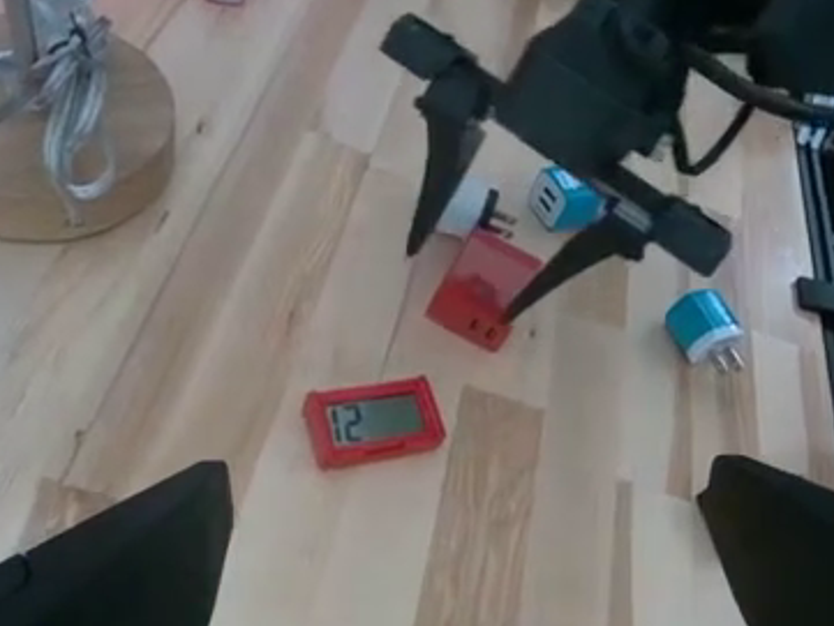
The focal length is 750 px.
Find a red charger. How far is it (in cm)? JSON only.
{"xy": [490, 271], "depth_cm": 42.2}
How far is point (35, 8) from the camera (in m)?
0.359
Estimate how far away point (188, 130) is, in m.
0.453
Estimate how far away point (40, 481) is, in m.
0.322
